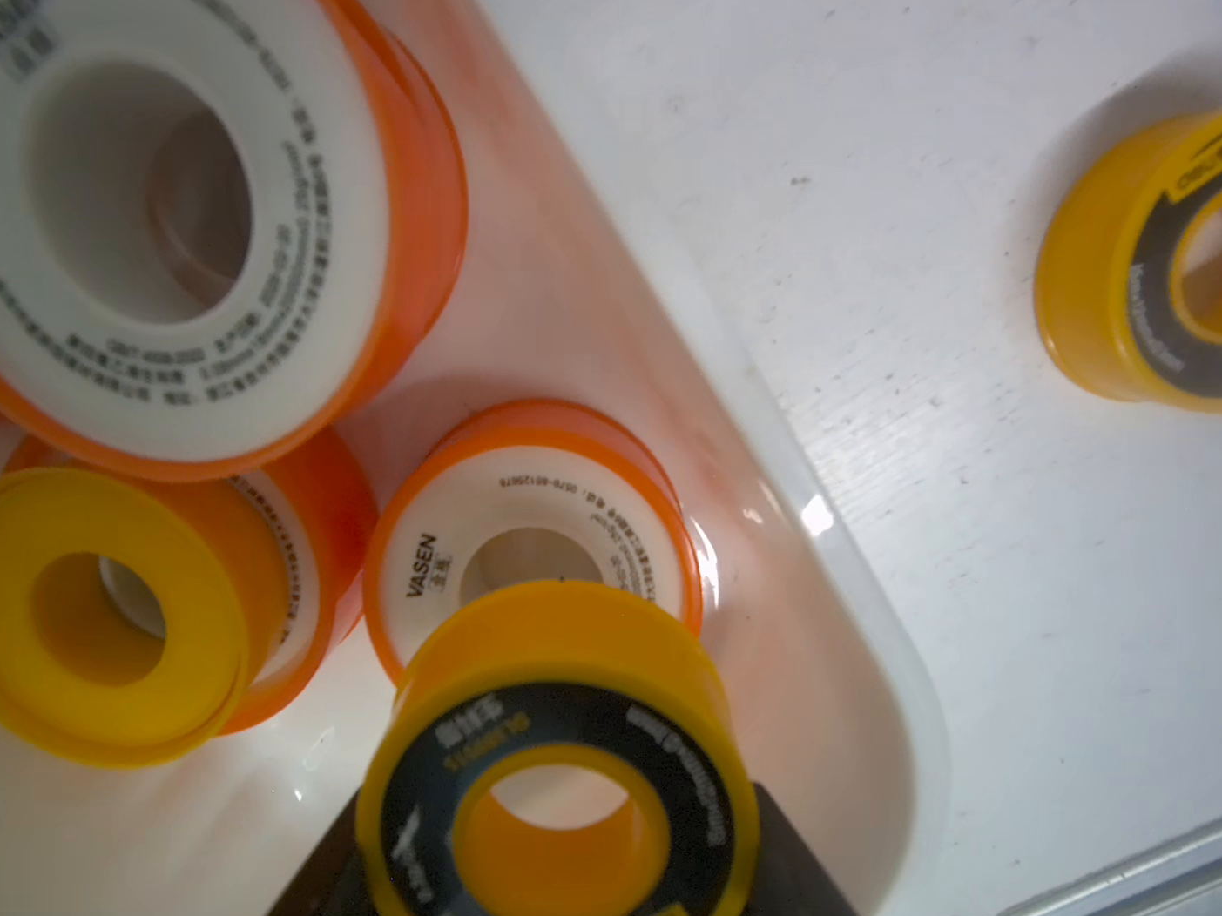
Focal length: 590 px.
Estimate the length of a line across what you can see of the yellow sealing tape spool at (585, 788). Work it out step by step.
Physical size ~ 5.1 cm
Edges: (364, 854), (735, 744)
Apparent size = sqrt((735 - 364)**2 + (854 - 744)**2) = 387 px
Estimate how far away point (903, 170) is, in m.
0.122
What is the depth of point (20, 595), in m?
0.107
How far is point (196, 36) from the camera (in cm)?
7.3
